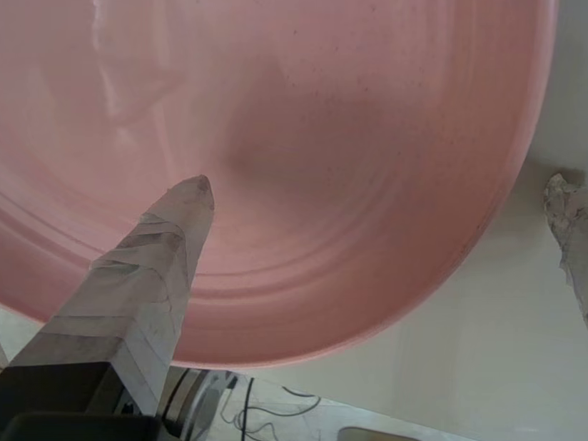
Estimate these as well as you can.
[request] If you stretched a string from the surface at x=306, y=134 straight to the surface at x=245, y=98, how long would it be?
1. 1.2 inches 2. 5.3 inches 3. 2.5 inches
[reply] 1
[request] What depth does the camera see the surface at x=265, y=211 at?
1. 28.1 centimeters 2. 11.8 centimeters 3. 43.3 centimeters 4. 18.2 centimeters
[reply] 4
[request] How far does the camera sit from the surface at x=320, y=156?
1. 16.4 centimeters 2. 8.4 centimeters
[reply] 1
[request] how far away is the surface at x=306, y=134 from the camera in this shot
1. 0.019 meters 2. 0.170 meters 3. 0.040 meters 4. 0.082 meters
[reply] 2
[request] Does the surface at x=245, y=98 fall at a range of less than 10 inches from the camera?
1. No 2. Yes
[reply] 2
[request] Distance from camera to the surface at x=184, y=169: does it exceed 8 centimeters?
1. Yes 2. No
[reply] 1
